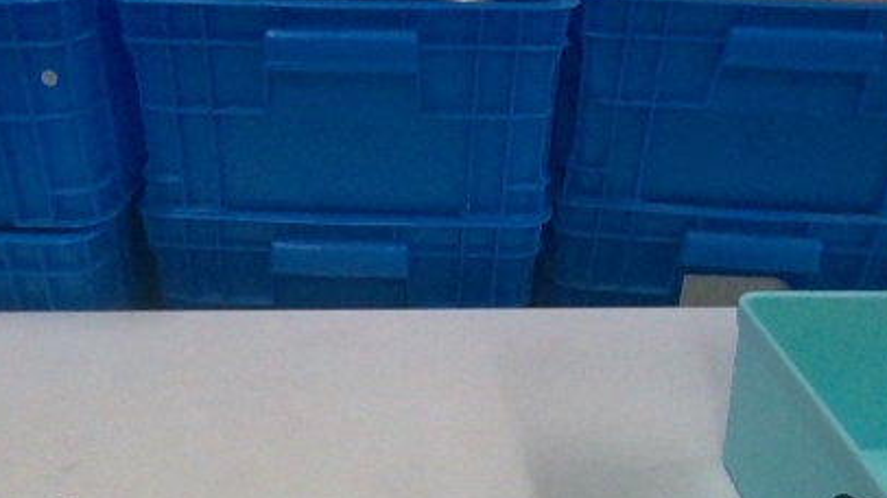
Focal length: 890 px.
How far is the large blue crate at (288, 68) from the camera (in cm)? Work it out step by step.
Real size ≈ 28.4 cm
Endpoints: (138, 68), (556, 68)
Size in pixels = 556 − 138 = 418 px
Distance from the camera = focal length × real size ÷ size in pixels = 890 × 28.4 ÷ 418 = 60.5 cm
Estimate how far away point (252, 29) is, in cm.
58.2
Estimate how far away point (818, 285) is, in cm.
70.1
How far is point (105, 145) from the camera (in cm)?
61.4
